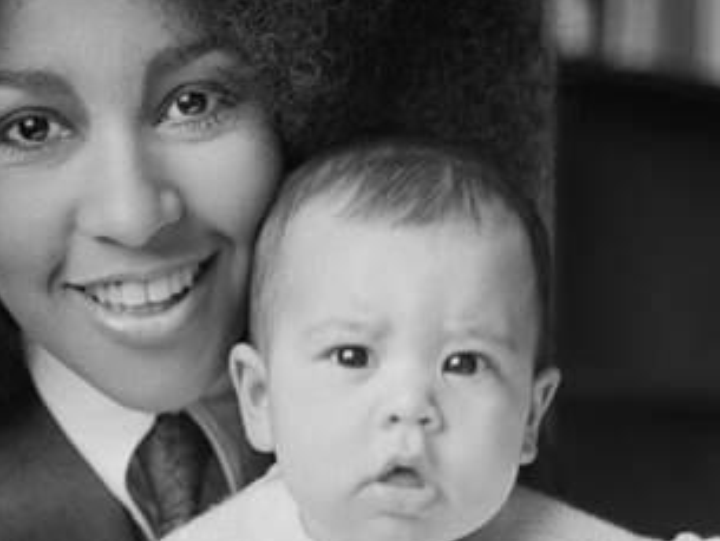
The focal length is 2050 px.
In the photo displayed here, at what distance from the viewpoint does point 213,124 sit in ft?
4.64

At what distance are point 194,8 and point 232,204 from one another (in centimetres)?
14

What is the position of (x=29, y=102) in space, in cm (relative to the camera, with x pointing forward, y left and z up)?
(137, 22, 11)

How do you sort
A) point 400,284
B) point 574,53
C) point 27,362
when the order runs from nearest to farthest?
point 400,284 → point 27,362 → point 574,53

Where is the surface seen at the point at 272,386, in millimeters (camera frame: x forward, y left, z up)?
(1283, 55, -73)

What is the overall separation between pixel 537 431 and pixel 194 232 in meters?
0.27

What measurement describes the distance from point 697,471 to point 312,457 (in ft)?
8.29

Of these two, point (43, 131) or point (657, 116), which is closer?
point (43, 131)

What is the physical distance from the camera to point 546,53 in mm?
1703

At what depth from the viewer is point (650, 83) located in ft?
10.6

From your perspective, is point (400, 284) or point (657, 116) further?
point (657, 116)

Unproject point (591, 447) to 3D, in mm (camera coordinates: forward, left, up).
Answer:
(3534, -397, -304)

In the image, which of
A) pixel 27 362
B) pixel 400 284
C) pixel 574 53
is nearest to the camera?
pixel 400 284

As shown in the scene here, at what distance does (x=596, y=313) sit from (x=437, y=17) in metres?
2.06

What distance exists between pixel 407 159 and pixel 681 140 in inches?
94.2

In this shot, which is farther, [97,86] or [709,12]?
[709,12]

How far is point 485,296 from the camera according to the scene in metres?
1.25

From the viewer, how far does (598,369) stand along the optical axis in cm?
348

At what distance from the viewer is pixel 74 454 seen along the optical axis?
4.91 feet

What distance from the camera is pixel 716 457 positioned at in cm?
371

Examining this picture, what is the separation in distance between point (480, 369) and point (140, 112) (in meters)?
0.30

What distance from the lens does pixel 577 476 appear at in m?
3.49

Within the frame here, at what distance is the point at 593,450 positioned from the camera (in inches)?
139
